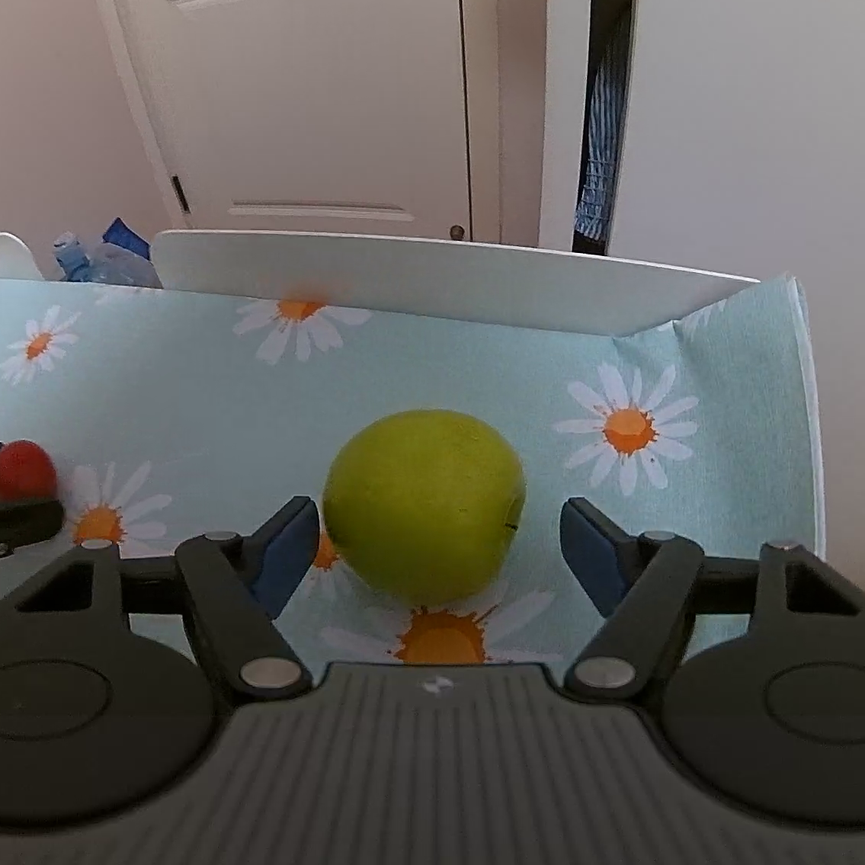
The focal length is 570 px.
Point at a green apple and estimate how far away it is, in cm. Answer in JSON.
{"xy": [424, 504], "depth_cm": 13.4}
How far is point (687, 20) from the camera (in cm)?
18.4
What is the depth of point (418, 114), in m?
1.08
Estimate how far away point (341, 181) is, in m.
1.24
